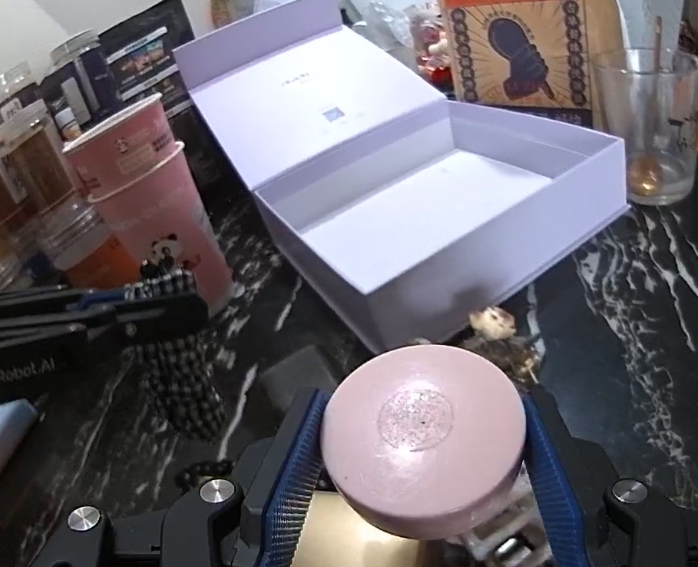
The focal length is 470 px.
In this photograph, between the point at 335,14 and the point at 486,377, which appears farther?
the point at 335,14

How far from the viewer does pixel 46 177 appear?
15.35 inches

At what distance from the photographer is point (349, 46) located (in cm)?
52.5

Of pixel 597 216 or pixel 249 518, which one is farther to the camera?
pixel 597 216

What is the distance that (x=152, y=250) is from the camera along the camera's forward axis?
334 millimetres

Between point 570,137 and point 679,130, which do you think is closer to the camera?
point 679,130

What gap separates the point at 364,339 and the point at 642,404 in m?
0.168

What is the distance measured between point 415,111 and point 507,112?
101 millimetres

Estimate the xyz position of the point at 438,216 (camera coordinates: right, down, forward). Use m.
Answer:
(0.073, -0.055, 0.382)

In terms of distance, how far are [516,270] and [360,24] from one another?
462mm

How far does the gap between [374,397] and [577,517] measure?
5.9 cm

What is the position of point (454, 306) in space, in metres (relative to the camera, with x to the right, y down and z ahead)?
(0.060, 0.013, 0.266)

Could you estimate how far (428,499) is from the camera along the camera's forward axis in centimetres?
9.1

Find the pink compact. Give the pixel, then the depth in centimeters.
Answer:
(423, 441), 10.1 centimeters

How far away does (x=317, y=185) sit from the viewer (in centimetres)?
43.5

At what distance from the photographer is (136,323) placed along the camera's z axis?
0.176m

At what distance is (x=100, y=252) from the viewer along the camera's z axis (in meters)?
0.415

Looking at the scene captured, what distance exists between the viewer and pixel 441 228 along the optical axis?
0.366 meters
